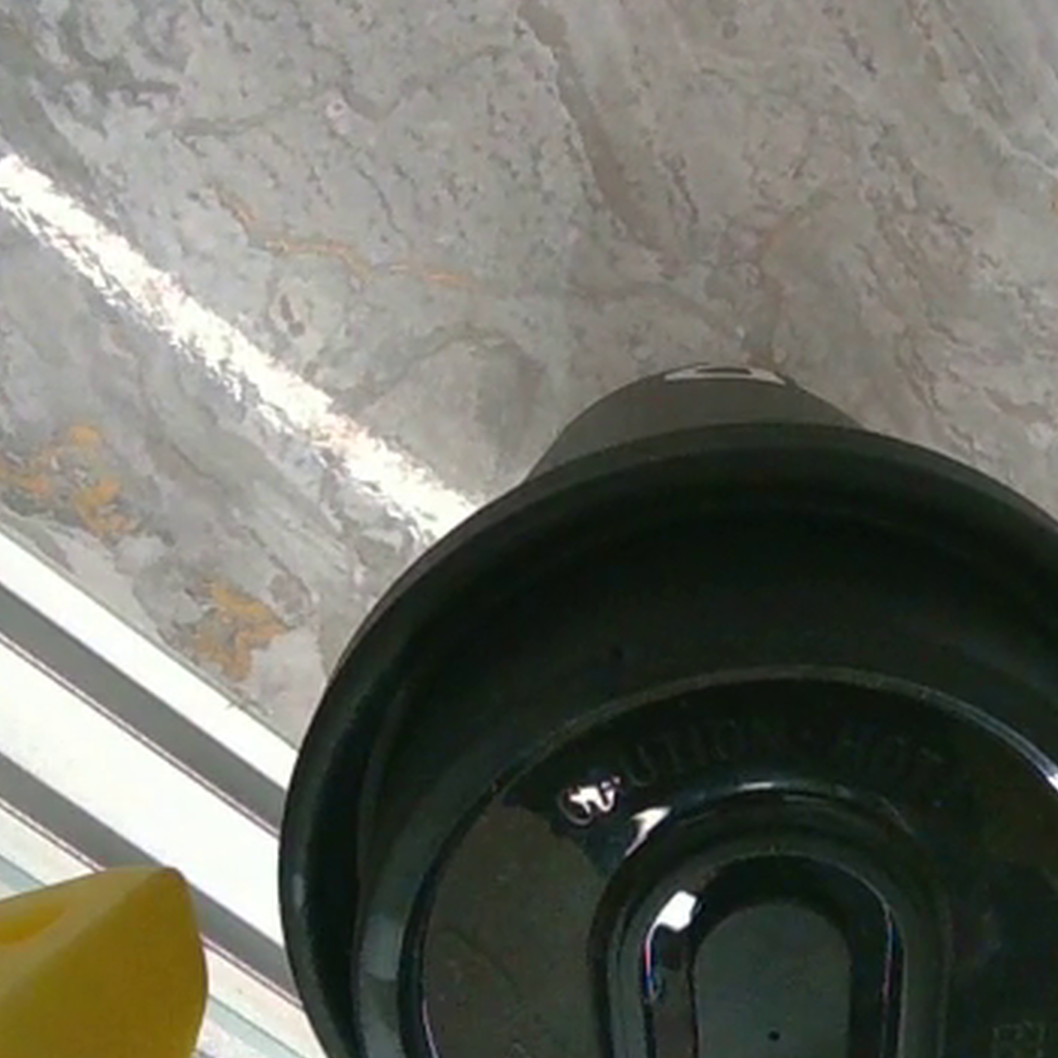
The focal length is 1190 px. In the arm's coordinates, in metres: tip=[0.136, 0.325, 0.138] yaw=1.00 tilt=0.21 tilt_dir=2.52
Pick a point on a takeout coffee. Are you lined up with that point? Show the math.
Takeout coffee: pixel (748, 802)
Where the gripper would land: (702, 891)
Gap right in the image: about 0.004 m
Gap up in the image: about 0.007 m
Image right, in the arm's axes = (cos(yaw), sin(yaw)) = (cos(1.00), sin(1.00)) = (0.540, 0.841)
Image up, in the arm's axes = (-sin(yaw), cos(yaw)) = (-0.841, 0.540)
Move = gap right * image right + gap up * image up = 0.004 * (0.540, 0.841) + 0.007 * (-0.841, 0.540) = (-0.004, 0.007) m
New position = tip + move = (0.136, 0.325) + (-0.004, 0.007) = (0.132, 0.332) m
Length of the move = sqrt((-0.004)^2 + 0.007^2) = 0.008 m
Lined up (within 0.02 m)? 0.008 < 0.02, so yes
